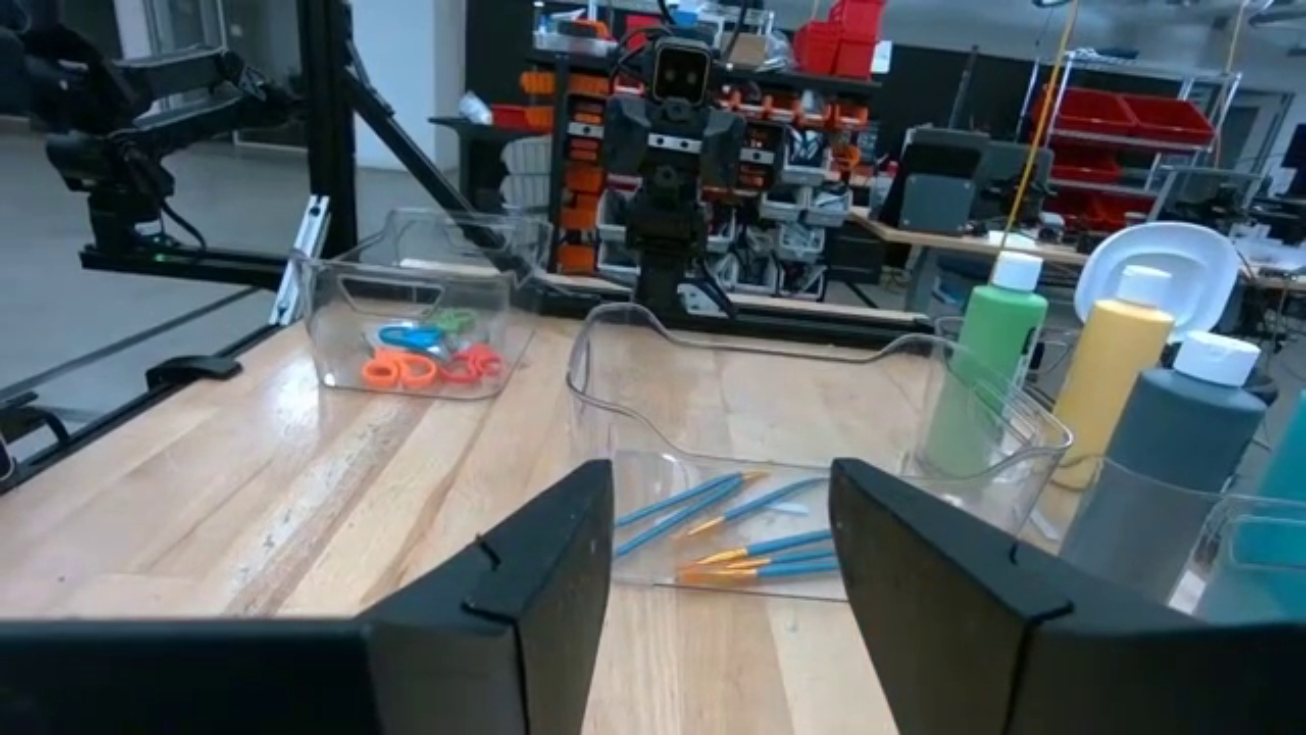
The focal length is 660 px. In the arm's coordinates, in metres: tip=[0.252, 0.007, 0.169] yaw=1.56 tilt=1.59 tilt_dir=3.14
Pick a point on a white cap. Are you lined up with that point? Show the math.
White cap: pixel (1217, 358)
Where the gripper would land if it went straight down: below the picture
Offset right in the picture: about 0.248 m
Offset up in the picture: about 0.187 m
Picture right, in the arm's axes = (cos(yaw), sin(yaw)) = (cos(1.56), sin(1.56)) = (0.011, 1.000)
Picture up, in the arm's axes = (-sin(yaw), cos(yaw)) = (-1.000, 0.011)
Move = offset right * picture right + offset up * picture up = 0.248 * (0.011, 1.000) + 0.187 * (-1.000, 0.011) = (-0.184, 0.250) m
Goal = tip + move = (0.252, 0.007) + (-0.184, 0.250) = (0.068, 0.257) m
Length of the move = sqrt((-0.184)^2 + 0.250^2) = 0.310 m
Lined up (within 0.02 m)? 0.310 >= 0.02, so no
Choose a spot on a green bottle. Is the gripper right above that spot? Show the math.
Green bottle: pixel (1005, 309)
Where the gripper would land if it went straight down: below the picture
Offset right in the picture: about 0.228 m
Offset up in the picture: about 0.335 m
Picture right, in the arm's axes = (cos(yaw), sin(yaw)) = (cos(1.56), sin(1.56)) = (0.011, 1.000)
Picture up, in the arm's axes = (-sin(yaw), cos(yaw)) = (-1.000, 0.011)
Move = offset right * picture right + offset up * picture up = 0.228 * (0.011, 1.000) + 0.335 * (-1.000, 0.011) = (-0.332, 0.232) m
Goal = tip + move = (0.252, 0.007) + (-0.332, 0.232) = (-0.080, 0.239) m
Length of the move = sqrt((-0.332)^2 + 0.232^2) = 0.405 m
Lined up (within 0.02 m)? 0.405 >= 0.02, so no
